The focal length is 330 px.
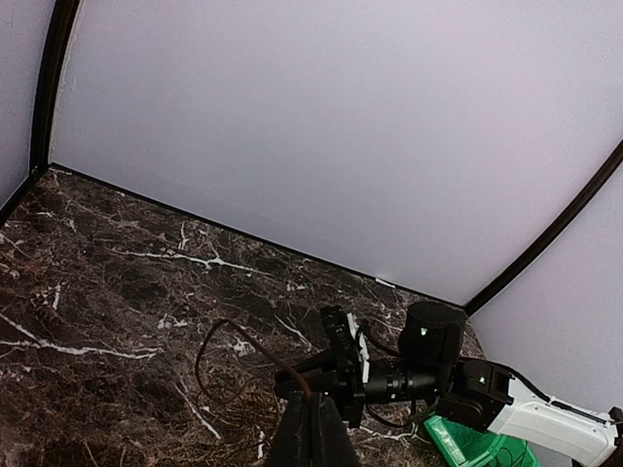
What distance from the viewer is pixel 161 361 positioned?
1.227ft

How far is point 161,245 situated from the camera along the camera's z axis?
50.8 centimetres

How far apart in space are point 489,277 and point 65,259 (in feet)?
3.385

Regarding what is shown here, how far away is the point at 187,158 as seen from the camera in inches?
21.80

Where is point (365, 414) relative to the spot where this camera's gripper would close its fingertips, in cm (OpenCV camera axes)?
(9.6, 23.1, 37.9)

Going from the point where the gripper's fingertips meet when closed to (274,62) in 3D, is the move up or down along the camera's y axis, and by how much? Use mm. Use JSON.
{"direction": "up", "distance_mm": 319}

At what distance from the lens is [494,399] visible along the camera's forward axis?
0.294 m

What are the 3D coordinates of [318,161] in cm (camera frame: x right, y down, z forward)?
(2.8, -13.1, 59.2)

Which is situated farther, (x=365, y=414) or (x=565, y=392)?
(x=565, y=392)

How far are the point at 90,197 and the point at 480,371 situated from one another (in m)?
0.634

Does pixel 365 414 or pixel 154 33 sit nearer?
pixel 154 33

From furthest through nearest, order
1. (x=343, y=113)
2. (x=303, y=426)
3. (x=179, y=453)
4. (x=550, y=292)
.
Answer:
(x=550, y=292), (x=343, y=113), (x=179, y=453), (x=303, y=426)

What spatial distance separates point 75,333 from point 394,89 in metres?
0.595

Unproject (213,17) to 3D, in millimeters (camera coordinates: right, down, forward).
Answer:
(-132, -319, 408)

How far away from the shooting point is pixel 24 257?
1.142 ft

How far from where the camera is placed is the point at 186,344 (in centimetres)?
41.2

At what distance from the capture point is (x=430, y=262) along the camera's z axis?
811 millimetres

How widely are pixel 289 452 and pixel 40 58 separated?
604 mm

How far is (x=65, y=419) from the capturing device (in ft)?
0.835

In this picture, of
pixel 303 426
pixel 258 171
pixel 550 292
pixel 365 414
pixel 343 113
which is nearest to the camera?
pixel 303 426

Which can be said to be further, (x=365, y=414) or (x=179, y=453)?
(x=365, y=414)

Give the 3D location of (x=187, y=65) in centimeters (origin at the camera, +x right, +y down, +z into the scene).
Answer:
(-17.9, -26.1, 45.0)

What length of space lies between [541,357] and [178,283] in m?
0.899

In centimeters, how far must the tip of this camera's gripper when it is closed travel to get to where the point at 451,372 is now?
31.1

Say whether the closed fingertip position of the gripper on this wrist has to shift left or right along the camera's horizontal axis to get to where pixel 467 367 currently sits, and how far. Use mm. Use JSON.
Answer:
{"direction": "right", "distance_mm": 189}

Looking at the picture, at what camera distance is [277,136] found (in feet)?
1.807

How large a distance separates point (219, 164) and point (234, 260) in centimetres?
17.1
